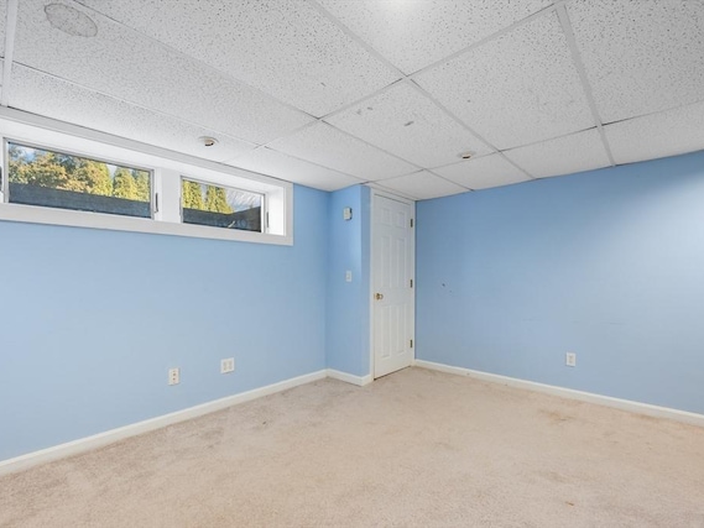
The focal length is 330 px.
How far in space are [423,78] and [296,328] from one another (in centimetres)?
270

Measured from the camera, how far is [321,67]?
156 cm

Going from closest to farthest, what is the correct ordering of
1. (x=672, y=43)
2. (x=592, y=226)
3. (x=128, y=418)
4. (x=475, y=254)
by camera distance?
(x=672, y=43) < (x=128, y=418) < (x=592, y=226) < (x=475, y=254)

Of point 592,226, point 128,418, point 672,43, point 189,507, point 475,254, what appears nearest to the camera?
point 672,43

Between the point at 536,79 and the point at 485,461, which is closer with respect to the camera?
the point at 536,79

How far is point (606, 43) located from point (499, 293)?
265 centimetres

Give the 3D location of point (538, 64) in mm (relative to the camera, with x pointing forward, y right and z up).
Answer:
(1522, 873, 928)

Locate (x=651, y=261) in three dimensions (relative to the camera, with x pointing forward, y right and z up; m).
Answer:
(2.74, 2.54, 0.02)

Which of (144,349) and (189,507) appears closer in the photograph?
(189,507)

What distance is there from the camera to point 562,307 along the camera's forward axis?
10.5 ft

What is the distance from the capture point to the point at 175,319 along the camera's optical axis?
8.94 ft

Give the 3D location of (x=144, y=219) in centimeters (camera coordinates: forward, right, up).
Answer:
(257, -156, 34)

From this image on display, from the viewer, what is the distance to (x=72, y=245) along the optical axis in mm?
2275

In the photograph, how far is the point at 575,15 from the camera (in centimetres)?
123

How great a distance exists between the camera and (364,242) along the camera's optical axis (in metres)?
3.64

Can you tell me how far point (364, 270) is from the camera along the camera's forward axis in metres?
3.63

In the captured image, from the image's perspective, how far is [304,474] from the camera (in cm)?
198

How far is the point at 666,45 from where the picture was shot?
1363 mm

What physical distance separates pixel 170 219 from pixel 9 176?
0.94 m

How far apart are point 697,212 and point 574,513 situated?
2509 mm

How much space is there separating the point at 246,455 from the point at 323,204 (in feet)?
8.54

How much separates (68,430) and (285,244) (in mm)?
2129

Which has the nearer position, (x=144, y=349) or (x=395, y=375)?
(x=144, y=349)
